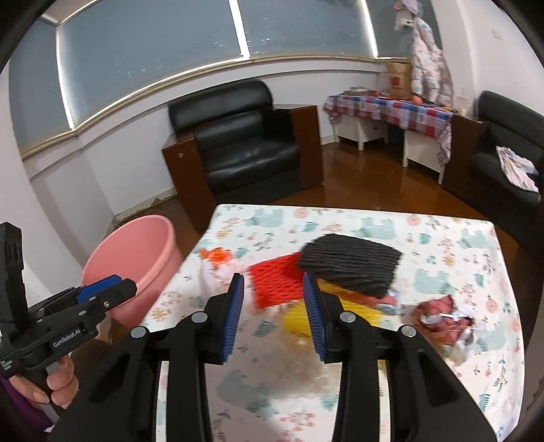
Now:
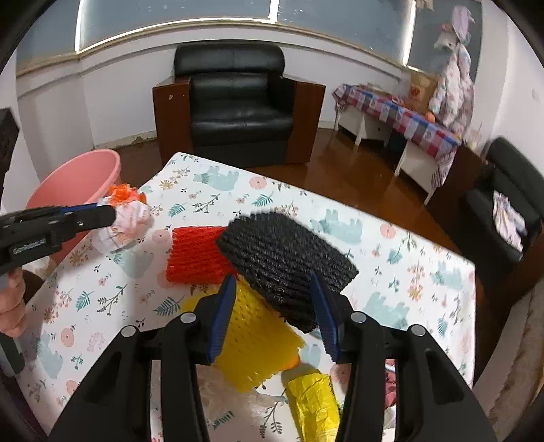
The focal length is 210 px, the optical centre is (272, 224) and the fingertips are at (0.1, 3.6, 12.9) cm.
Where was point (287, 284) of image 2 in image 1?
[359, 275]
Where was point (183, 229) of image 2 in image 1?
[257, 265]
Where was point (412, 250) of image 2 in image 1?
[437, 228]
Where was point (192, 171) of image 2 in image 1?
[241, 218]
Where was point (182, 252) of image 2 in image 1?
[262, 284]
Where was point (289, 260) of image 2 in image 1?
[356, 261]
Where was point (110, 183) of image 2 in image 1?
[172, 244]
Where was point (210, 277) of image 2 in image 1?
[294, 294]
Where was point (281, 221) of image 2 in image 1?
[336, 238]
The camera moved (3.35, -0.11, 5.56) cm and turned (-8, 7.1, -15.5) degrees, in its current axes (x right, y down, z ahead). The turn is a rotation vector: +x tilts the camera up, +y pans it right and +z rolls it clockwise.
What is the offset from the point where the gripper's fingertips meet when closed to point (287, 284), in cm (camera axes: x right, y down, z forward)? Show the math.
Match in image 1: (359, 275)
Lens distortion: too large to triangulate
Depth ≈ 12.6 cm
Right of the camera = (x − centre x) × depth / focal length = (287 − 272) × 12.6 / 210 = 0.9 cm
Down from the camera = (y − centre y) × depth / focal length = (284 − 224) × 12.6 / 210 = 3.6 cm
From the fingertips = (right, down, depth) − fingertips = (0.9, 3.6, 12.6) − (0.1, 3.6, 12.9) = (0.8, 0.0, -0.3) cm
Between the fingers? yes
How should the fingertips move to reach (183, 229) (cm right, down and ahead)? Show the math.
Match in image 1: (257, 265)
Lens distortion: too large to triangulate
Depth ≈ 20.5 cm
Right of the camera ≈ -9.3 cm
Down from the camera ≈ 0.5 cm
From the fingertips = (right, down, depth) − fingertips = (-9.3, 0.5, 20.5) − (0.1, 3.6, 12.9) = (-9.4, -3.1, 7.6) cm
Between the fingers? no
